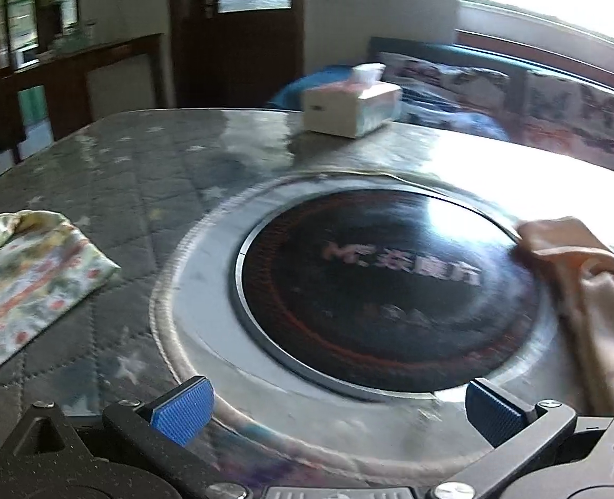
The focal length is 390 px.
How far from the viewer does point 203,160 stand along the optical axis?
0.432 meters

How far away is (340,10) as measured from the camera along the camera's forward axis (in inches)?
69.06

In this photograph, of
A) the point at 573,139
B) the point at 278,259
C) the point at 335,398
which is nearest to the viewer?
the point at 335,398

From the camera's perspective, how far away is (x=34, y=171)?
465 mm

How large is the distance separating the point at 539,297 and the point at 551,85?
1.719 m

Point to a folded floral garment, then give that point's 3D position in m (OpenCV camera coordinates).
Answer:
(5, 295), at (-0.238, 0.029, 0.238)

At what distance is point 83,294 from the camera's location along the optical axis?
0.236 meters

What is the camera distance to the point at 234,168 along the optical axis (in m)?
0.409

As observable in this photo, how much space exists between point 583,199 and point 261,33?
2190mm

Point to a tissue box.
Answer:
[350,106]

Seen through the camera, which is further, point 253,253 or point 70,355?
point 253,253

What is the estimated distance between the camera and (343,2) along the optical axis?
1.726 meters

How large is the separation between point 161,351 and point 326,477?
0.377 feet

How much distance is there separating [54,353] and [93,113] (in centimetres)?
291.5

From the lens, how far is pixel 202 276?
0.263m

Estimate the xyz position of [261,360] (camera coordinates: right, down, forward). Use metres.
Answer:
(-0.025, 0.059, 0.204)

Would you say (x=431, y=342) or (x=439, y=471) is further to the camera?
(x=431, y=342)

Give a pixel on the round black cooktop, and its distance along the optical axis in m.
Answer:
(385, 278), 0.261 m

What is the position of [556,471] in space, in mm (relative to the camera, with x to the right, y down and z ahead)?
(46, 40, 53)

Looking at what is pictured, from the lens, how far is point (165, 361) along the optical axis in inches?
7.81
